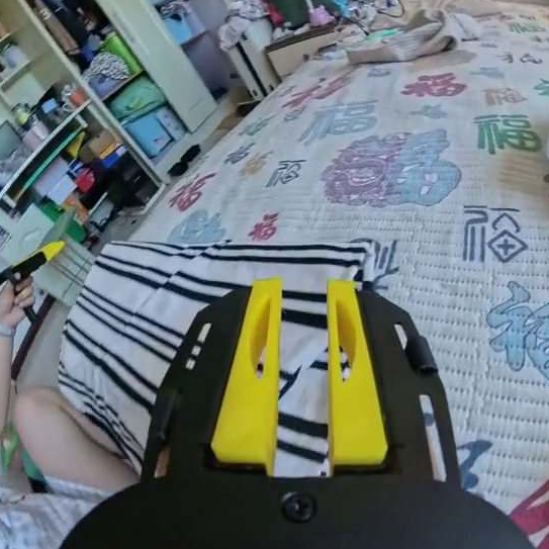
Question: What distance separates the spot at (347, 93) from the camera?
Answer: I'd say 21.3 inches.

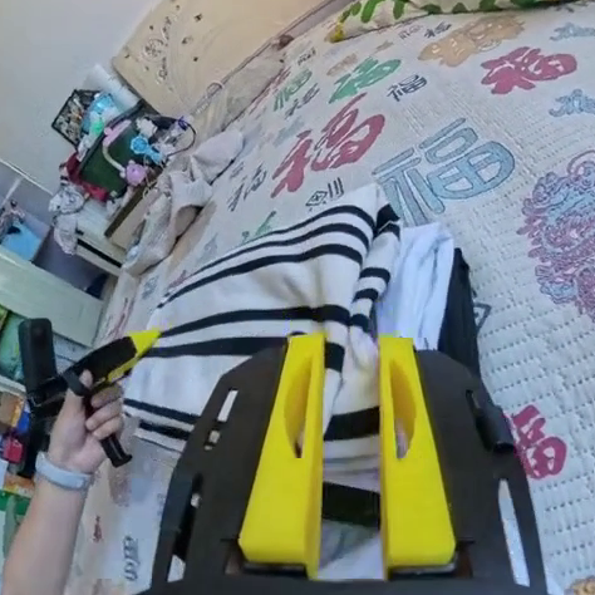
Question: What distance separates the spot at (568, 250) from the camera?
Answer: I'd say 8.1 inches.

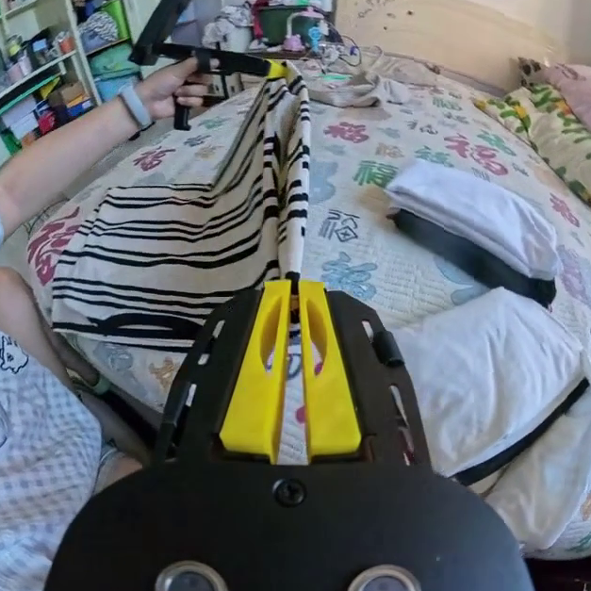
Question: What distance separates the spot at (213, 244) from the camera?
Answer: I'd say 15.5 inches.

